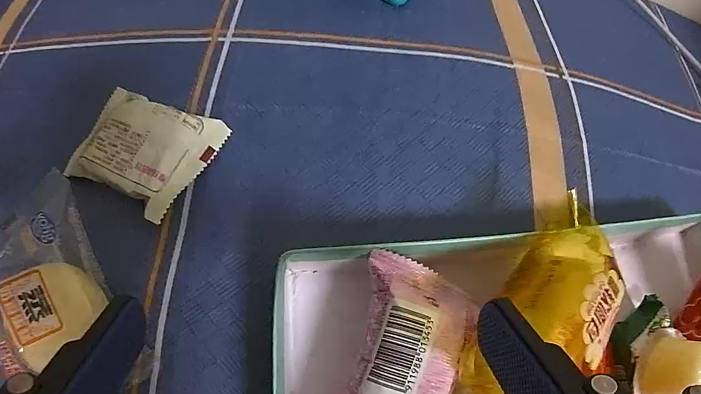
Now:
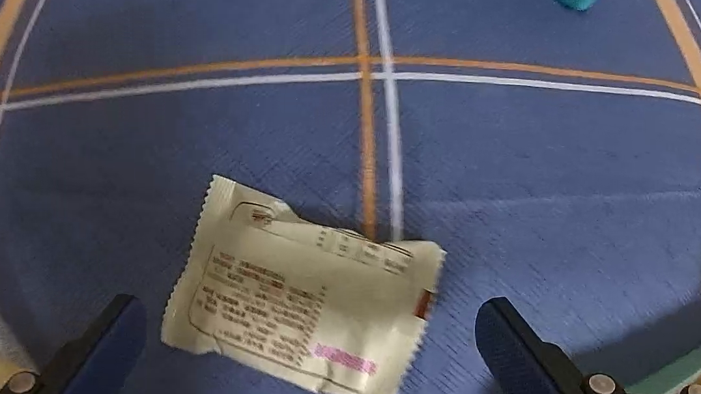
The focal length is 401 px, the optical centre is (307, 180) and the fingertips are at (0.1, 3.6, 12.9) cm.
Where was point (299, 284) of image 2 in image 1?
[136, 129]
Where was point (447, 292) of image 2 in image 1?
[225, 152]
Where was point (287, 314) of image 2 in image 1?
[127, 146]
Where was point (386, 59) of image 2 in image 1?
[230, 30]
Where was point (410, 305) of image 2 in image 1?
[196, 149]
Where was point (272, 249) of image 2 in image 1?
[129, 112]
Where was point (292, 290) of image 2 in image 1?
[132, 133]
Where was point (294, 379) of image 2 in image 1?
[122, 184]
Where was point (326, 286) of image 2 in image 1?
[149, 130]
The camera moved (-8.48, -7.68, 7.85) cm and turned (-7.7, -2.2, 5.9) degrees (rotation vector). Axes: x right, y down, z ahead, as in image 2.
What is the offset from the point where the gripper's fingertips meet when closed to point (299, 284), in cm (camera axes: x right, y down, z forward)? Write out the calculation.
Match in image 1: (136, 129)
Lens distortion: small
Without the rotation = (136, 129) rotated by (7.7, 2.2, -5.9) degrees = (143, 92)
Parallax in y = 92 − 284 = -192 px
Pixels from centre = 92 − 180 = -88 px
Depth = (focal length × move down − pixels from centre × move ahead) ÷ parallax = (401 × (-7.68) − (-88) × 7.85) ÷ (-192) = (-3079.68 − (-690.8)) ÷ (-192) = -2388.88 ÷ (-192) = 12.4 cm
Right of the camera = (x − centre x) × depth ÷ focal length = (299 − 307) × 12.4 ÷ 401 = -0.2 cm
Down from the camera = (y − centre y) × depth ÷ focal length = (284 − 180) × 12.4 ÷ 401 = 3.2 cm
Offset = (right, down, depth) − fingertips = (-0.2, 3.2, 12.4) − (0.1, 3.6, 12.9) = (-0.3, -0.4, -0.5) cm
Would the fingertips close on that exact spot? yes
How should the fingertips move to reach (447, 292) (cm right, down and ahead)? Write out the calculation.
Match in image 1: (225, 152)
Lens distortion: small
Without the rotation = (225, 152) rotated by (7.7, 2.2, -5.9) degrees = (234, 105)
Parallax in x = 234 − 447 = -213 px
Pixels from centre = 234 − 307 = -73 px
Depth = (focal length × move right − pixels from centre × move ahead) ÷ parallax = (401 × (-8.48) − (-73) × 7.85) ÷ (-213) = (-3400.48 − (-573.05)) ÷ (-213) = -2827.43 ÷ (-213) = 13.3 cm
Right of the camera ≈ 5.0 cm
Down from the camera ≈ 4.0 cm
Offset = (right, down, depth) − fingertips = (5.0, 4.0, 13.3) − (0.1, 3.6, 12.9) = (4.9, 0.4, 0.4) cm
Would the fingertips close on that exact spot? maybe
